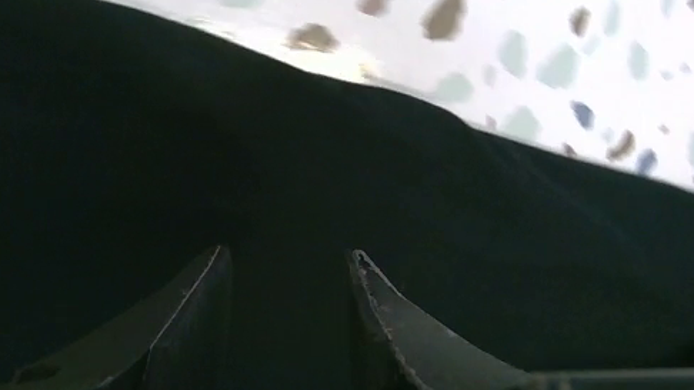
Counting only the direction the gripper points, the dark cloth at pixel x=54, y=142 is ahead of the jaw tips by 1.2 inches.
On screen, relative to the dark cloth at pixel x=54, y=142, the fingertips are lower.
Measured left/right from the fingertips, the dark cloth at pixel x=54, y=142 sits 2.6 inches to the left.
